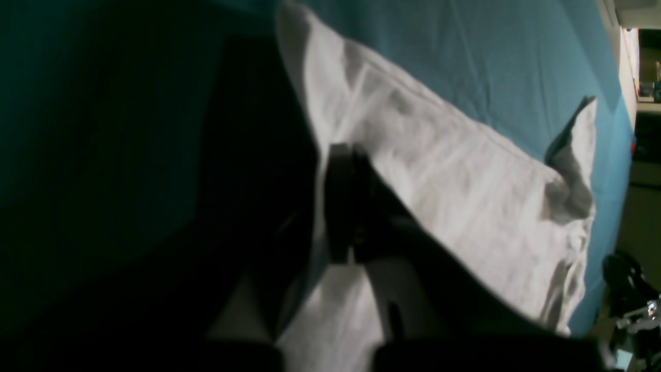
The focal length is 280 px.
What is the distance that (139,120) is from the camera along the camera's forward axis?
82mm

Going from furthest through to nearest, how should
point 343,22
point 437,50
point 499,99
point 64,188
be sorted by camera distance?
point 499,99
point 437,50
point 343,22
point 64,188

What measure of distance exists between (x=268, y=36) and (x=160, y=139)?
0.052 m

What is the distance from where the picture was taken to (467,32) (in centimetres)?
18.7

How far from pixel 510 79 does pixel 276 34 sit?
0.707 feet

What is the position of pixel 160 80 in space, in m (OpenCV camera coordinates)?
(-0.053, -0.033, 0.084)

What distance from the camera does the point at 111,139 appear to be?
78 millimetres

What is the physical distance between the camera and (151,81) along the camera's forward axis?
8.2cm

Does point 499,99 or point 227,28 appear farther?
point 499,99

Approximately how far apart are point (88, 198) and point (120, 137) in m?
0.019

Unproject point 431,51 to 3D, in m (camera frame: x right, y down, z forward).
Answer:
(0.057, -0.082, 0.167)

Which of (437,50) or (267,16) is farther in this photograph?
(437,50)

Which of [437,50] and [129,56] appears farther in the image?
[437,50]

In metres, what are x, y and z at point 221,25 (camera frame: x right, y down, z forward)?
(-0.038, -0.054, 0.092)

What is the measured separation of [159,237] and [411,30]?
15.6 centimetres

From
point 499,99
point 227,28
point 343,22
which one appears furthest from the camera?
point 499,99

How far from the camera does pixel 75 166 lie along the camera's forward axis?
0.244 ft

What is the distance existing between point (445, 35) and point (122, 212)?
19.0cm

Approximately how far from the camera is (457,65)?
185 millimetres

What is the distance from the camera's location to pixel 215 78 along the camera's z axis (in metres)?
0.093

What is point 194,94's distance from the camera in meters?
0.090

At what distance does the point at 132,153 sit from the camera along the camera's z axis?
82mm
